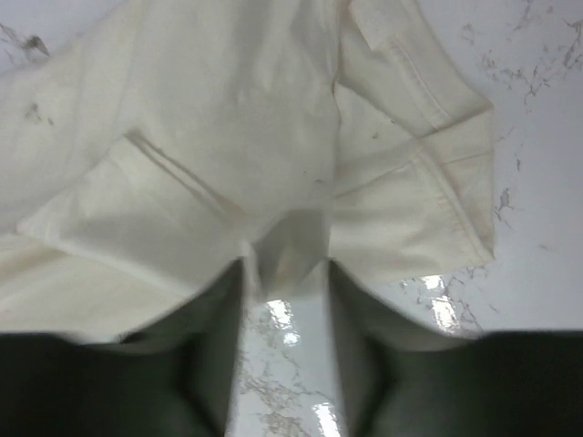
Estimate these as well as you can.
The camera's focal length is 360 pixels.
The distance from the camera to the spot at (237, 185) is 0.23 m.
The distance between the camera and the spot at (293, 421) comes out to 0.28 m.
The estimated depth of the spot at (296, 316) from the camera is 0.26 m.
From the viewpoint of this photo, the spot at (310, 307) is 0.26 m away.
